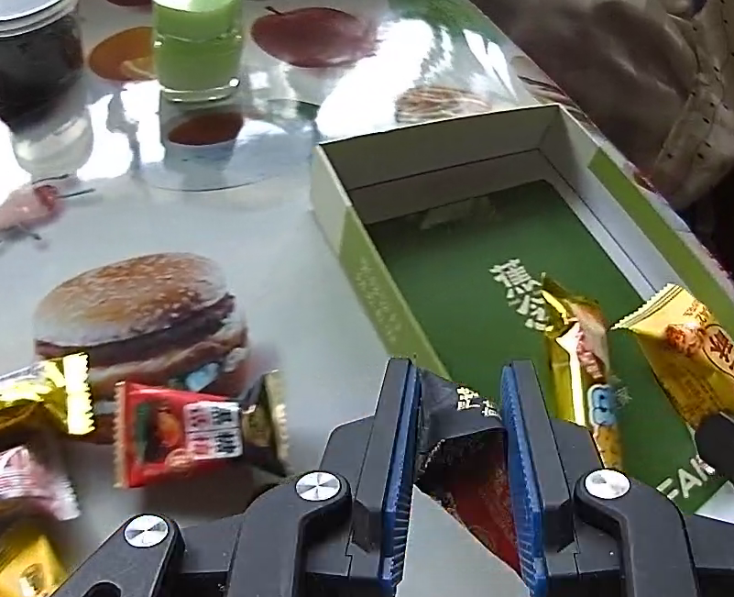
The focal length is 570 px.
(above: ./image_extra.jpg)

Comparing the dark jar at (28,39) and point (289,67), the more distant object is point (289,67).
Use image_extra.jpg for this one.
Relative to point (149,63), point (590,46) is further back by 9.3 in.
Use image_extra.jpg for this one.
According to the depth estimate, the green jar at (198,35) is 10.4 in from the camera.
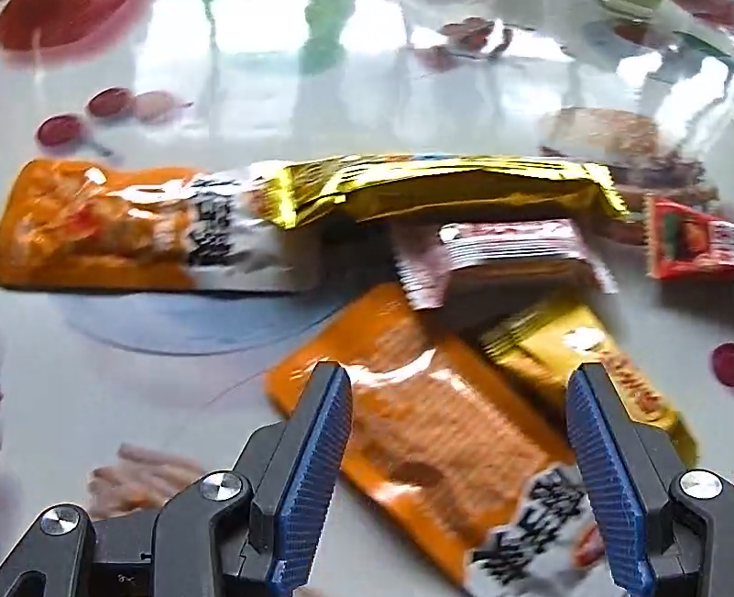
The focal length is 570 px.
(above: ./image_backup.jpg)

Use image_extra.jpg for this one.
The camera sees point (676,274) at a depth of 9.9 in.
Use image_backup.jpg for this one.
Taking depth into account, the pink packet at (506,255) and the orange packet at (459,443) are 2.4 in apart.
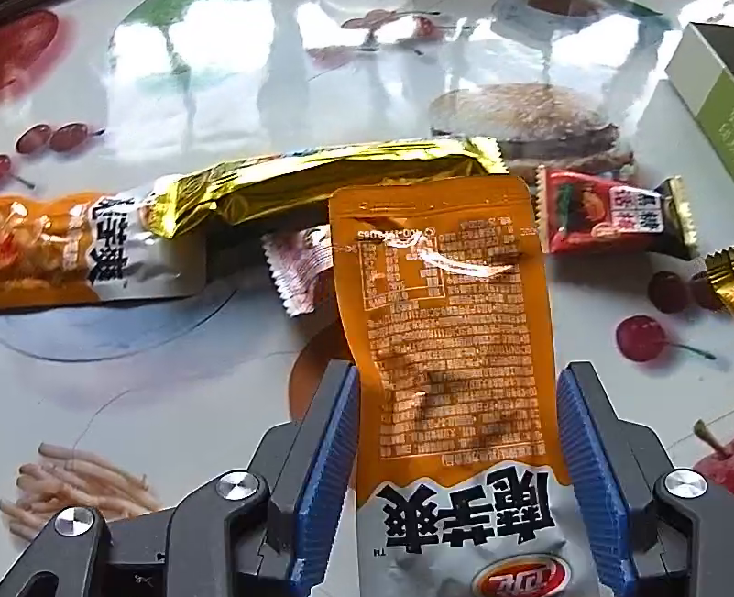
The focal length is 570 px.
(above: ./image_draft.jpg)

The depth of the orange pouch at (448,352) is 5.1 in.
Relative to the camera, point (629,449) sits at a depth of 3.3 in.
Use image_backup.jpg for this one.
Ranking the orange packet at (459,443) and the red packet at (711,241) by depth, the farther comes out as the red packet.
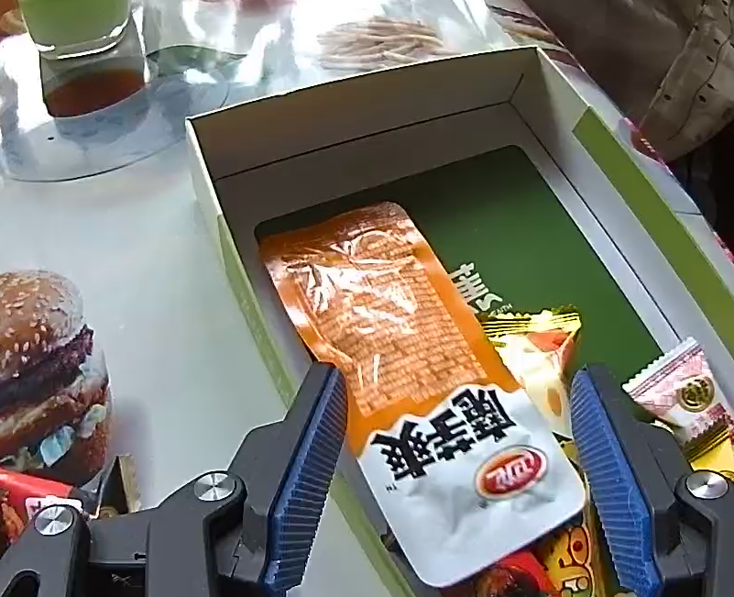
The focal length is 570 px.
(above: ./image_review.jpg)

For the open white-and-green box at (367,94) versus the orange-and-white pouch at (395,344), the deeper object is the open white-and-green box.
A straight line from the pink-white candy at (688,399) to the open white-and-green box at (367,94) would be 6.2 in long.
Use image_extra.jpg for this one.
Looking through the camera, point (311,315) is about 9.3 in away.
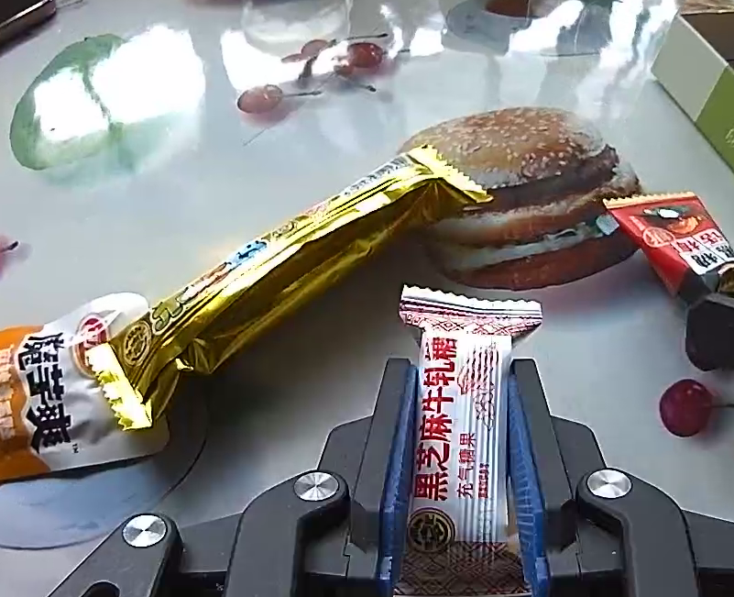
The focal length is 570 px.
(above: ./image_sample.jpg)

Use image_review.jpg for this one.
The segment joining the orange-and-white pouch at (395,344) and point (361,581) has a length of 2.8 in.
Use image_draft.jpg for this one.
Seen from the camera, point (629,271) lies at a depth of 7.8 in.
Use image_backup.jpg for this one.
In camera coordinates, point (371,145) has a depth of 8.5 in.
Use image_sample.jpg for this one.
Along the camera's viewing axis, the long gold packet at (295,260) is 6.0 in out.
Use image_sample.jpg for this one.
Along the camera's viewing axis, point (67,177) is 7.8 in out.
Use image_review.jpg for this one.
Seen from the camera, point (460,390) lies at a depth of 6.2 in.
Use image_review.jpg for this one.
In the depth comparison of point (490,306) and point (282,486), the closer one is point (282,486).
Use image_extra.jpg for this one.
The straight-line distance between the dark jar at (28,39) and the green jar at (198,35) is 4.3 in.
